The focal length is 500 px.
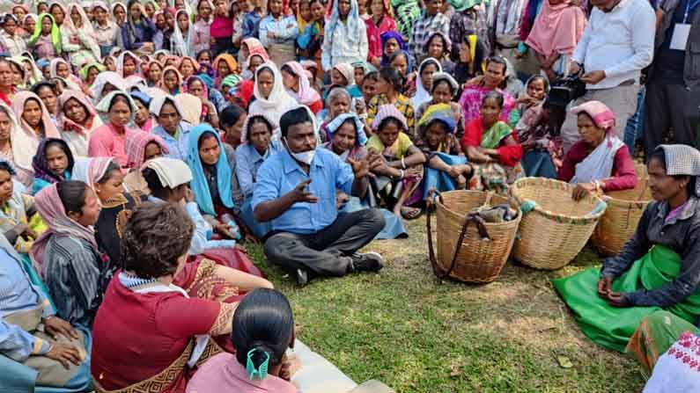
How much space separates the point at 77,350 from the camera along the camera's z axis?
2.72 m

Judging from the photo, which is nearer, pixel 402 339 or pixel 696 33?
pixel 402 339

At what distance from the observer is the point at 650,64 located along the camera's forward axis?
5.33 metres

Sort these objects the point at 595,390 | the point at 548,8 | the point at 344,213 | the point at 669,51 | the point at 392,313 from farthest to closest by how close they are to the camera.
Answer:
1. the point at 548,8
2. the point at 669,51
3. the point at 344,213
4. the point at 392,313
5. the point at 595,390

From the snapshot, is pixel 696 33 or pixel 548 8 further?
pixel 548 8

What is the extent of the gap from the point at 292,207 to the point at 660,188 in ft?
8.39

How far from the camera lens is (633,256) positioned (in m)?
3.46

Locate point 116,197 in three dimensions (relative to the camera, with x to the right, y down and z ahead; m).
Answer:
(-1.52, 0.01, 3.30)

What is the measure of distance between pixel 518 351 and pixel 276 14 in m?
7.10

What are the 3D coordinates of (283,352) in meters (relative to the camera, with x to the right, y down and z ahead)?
(-0.24, 0.56, 1.80)

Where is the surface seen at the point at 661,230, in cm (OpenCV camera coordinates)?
(198, 22, 320)

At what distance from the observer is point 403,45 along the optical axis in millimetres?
7918

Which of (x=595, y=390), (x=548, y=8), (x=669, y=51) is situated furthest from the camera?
(x=548, y=8)

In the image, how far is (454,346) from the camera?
3.15 m

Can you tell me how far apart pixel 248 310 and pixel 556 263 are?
9.60ft

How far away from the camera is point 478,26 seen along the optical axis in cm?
732

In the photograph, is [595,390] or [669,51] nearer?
[595,390]

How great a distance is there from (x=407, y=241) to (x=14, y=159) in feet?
12.3

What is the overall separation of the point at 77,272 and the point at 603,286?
10.8 feet

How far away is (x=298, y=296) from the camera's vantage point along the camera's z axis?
377 cm

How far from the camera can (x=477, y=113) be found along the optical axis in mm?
6059

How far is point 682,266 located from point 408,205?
2.65 metres

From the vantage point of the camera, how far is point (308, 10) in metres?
8.23
